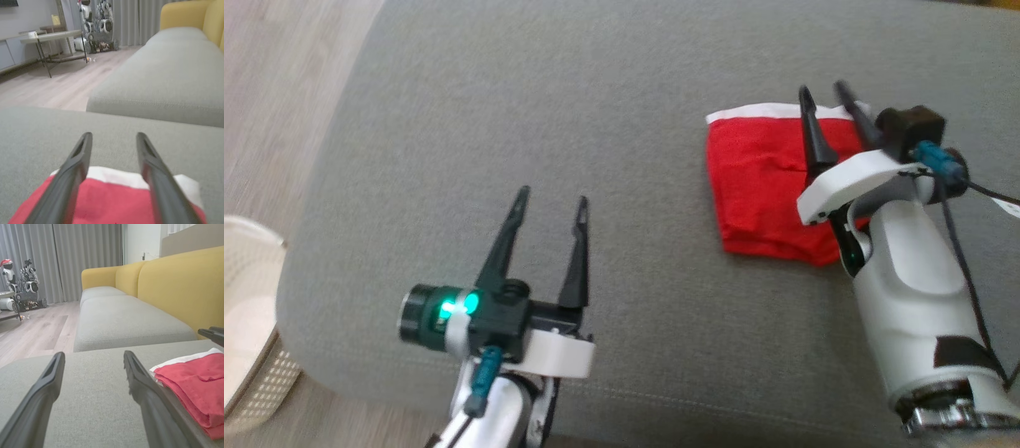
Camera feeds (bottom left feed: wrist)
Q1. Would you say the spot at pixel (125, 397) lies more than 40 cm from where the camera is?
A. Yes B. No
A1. B.

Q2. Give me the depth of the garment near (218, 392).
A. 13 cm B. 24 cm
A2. B.

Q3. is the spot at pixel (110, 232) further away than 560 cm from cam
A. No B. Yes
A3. A.

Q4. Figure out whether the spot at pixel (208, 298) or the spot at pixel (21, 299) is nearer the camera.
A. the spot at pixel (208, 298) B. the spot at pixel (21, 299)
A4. A.

